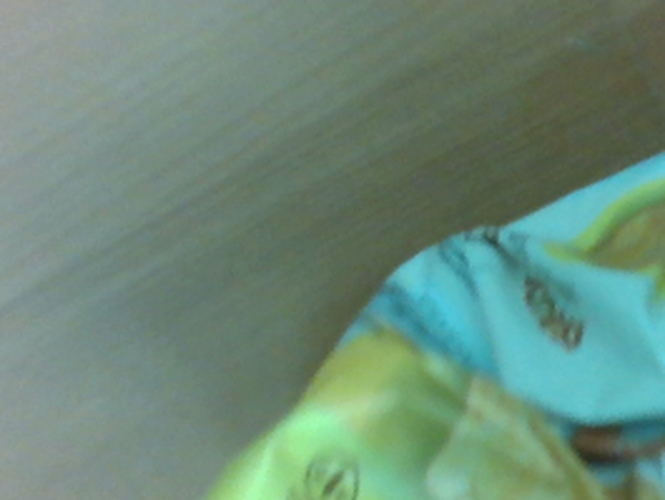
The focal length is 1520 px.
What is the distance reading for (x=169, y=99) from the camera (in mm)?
223

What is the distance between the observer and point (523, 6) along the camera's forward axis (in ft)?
0.722

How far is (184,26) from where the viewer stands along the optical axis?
22.2cm

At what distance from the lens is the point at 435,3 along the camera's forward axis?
0.221 meters

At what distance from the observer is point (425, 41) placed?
0.221 m

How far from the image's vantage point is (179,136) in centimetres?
22.3

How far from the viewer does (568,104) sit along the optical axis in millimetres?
221

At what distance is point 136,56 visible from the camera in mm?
223
